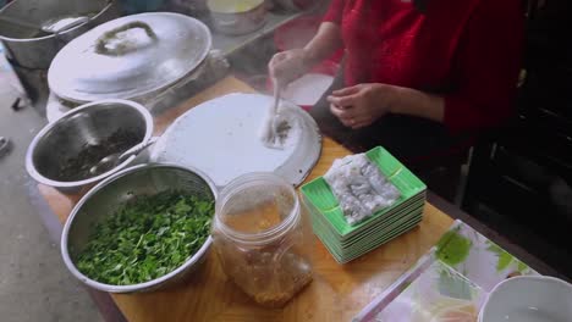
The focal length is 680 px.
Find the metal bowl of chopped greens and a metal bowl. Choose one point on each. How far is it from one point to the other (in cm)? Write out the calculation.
Metal bowl of chopped greens: at (141, 228), depth ≈ 104.8 cm
Metal bowl: at (121, 194), depth ≈ 108.1 cm
Gap across the image ≈ 6.3 cm
Depth gap = 108.1 - 104.8 = 3.3 cm
Total distance = √(gap across the image² + depth gap²) = √(6.3² + 3.3²) = 7.1 cm
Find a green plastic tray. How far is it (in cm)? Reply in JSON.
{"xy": [386, 168], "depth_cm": 104.4}
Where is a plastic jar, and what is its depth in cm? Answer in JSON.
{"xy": [263, 238], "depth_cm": 91.4}
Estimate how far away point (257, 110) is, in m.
1.256
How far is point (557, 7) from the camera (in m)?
1.199
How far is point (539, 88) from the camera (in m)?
1.301
